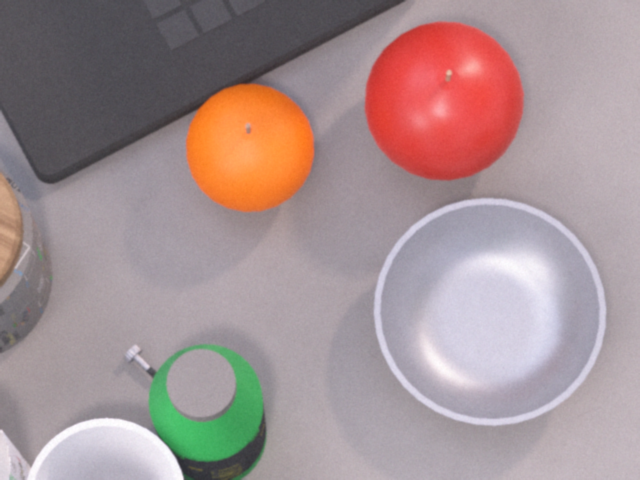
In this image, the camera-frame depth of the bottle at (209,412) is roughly 1.028 m.
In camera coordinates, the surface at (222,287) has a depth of 1.186 m.
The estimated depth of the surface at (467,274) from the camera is 1.184 m.
